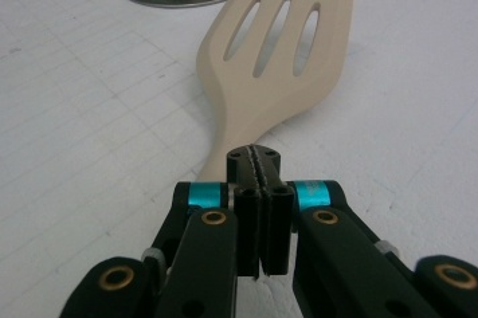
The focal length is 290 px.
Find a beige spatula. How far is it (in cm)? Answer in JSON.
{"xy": [257, 99], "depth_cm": 14.8}
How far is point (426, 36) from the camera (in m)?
0.20
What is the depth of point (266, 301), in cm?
10.6
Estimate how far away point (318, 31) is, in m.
0.15
